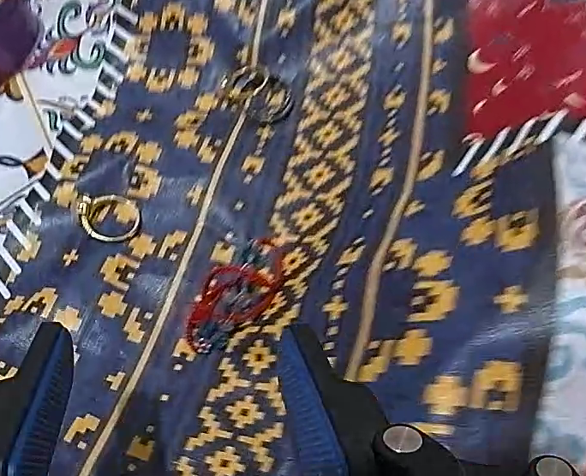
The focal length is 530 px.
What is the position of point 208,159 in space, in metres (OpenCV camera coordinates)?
(-0.030, -0.029, 0.190)

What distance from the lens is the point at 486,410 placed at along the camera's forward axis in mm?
109

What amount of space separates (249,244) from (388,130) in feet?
0.21

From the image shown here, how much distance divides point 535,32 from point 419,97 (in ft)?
0.18

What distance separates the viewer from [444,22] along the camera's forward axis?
20.1 cm

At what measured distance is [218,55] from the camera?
0.21m

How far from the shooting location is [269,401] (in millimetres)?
148

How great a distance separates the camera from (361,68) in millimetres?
204

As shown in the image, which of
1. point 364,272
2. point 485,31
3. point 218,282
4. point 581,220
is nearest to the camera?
point 581,220

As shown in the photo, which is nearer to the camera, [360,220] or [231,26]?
[360,220]

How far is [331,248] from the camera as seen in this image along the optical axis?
16.5 centimetres

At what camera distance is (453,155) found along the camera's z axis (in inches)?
6.48

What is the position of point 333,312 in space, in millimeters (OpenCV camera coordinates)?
(12, 21, 148)

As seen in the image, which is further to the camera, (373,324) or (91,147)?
(91,147)

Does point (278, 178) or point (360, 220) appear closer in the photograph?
point (360, 220)

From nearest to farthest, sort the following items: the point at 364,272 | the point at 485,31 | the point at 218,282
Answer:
the point at 364,272 < the point at 218,282 < the point at 485,31

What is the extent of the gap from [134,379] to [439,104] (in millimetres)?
138

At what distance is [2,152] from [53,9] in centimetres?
8.9

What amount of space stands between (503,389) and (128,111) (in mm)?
174

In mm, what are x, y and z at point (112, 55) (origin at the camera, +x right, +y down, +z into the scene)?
(-79, -82, 217)

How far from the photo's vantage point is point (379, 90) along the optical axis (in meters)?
0.20

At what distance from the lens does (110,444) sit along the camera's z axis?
5.31 inches

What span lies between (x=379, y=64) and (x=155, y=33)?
99mm
